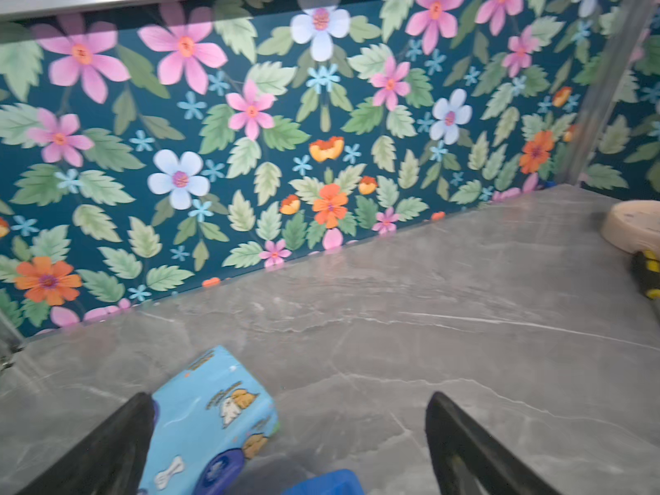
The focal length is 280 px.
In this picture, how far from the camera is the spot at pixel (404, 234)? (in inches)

I'd say 22.7 inches.

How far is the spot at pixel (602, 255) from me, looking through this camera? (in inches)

It's roughly 19.9 inches from the lens.

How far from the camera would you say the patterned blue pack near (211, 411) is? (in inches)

9.5 inches from the camera.

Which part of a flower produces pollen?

The anther, part of the stamen

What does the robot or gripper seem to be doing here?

Reaching toward items on a tabletop

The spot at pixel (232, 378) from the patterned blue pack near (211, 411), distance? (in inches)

1.3 inches or so.

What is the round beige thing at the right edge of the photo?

It looks like a roll of tape.

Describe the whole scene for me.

A grey marble-look surface sits in front of a dark teal backdrop covered in pink, orange and white flowers with green leaves. A light blue item with cartoon dog pictures lies near the front, with part of a brighter blue object beside it. Two dark gripper fingers reach in from the bottom, and a round beige object and something yellow and black are at the right edge.

